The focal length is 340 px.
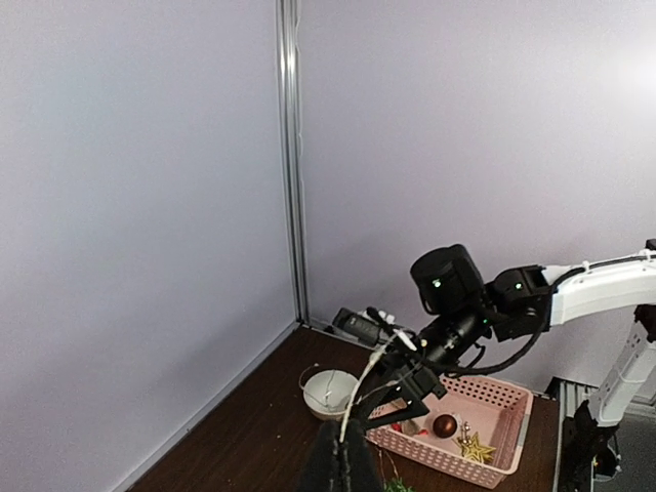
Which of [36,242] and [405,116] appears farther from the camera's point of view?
[405,116]

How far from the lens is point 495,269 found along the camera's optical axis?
677 mm

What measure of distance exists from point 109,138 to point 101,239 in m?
0.149

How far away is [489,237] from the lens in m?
0.658

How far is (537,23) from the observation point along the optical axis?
1.460 feet

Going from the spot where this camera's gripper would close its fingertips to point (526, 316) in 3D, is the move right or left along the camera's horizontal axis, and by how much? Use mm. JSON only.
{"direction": "right", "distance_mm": 210}

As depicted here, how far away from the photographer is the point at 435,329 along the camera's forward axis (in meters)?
0.393

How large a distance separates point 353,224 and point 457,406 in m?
0.474

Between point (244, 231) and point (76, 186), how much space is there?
0.384m

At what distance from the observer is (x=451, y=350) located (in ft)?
1.230

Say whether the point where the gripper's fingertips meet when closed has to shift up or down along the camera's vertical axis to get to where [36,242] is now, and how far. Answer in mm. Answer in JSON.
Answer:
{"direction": "up", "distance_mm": 72}

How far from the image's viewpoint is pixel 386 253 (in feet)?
2.596

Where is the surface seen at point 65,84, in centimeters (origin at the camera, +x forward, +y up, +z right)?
(32.1, 22.9, -36.2)

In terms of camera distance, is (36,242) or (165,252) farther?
(165,252)

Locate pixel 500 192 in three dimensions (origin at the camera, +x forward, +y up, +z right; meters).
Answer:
(0.611, 0.124, 0.316)

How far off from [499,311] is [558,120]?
1.299 ft

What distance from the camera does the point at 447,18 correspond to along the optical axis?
0.519 meters

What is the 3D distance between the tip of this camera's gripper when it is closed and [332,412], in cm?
62.6

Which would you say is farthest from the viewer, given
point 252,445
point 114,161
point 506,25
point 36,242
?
point 252,445

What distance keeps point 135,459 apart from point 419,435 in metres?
0.572

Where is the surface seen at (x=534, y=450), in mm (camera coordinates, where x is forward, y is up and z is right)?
(540, -389, 395)

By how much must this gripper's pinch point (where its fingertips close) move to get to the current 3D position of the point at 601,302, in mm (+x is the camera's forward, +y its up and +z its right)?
(236, -3, 315)

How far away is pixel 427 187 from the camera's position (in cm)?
68.1

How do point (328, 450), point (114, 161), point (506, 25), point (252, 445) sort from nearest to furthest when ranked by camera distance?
point (328, 450) → point (114, 161) → point (506, 25) → point (252, 445)

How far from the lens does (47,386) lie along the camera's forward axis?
0.368 metres

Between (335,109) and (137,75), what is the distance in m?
0.419

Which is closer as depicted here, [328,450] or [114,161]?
[328,450]
